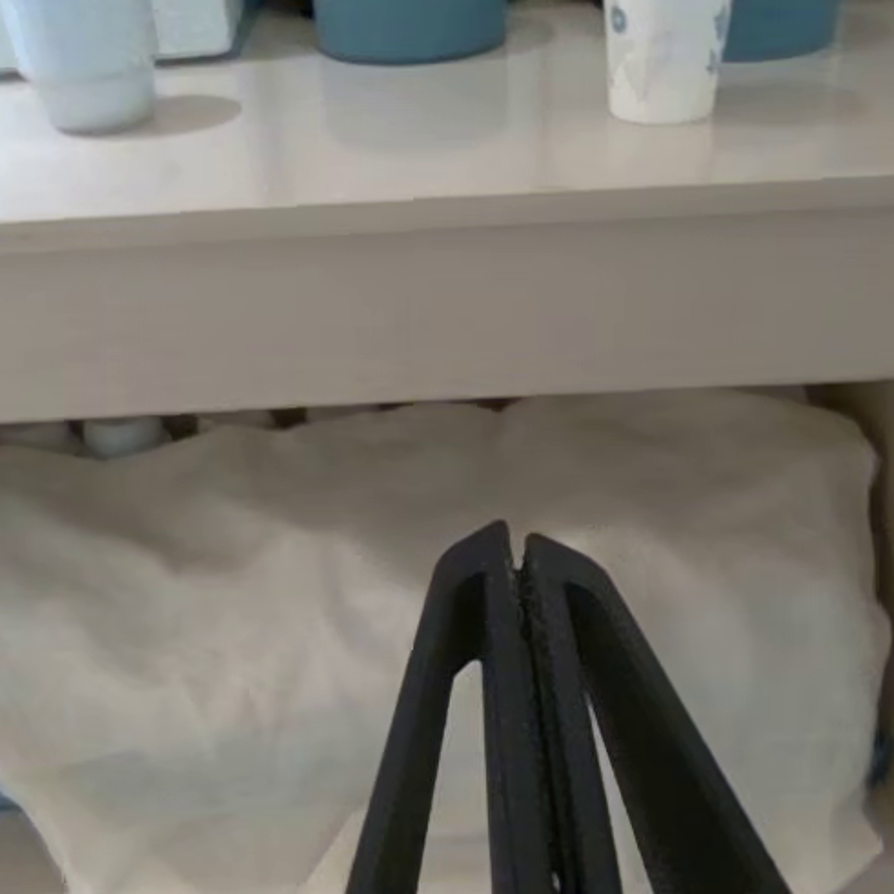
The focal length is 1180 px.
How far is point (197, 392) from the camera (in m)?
0.593
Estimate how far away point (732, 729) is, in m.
0.828
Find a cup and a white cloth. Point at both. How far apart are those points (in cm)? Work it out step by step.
Cup: at (77, 2), depth ≈ 58.3 cm
White cloth: at (166, 594), depth ≈ 83.1 cm
Gap across the image ≈ 28.9 cm
Depth gap = 83.1 − 58.3 = 24.8 cm
Distance = √(gap across the image² + depth gap²) = √(28.9² + 24.8²) = 38.1 cm
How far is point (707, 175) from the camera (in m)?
0.528
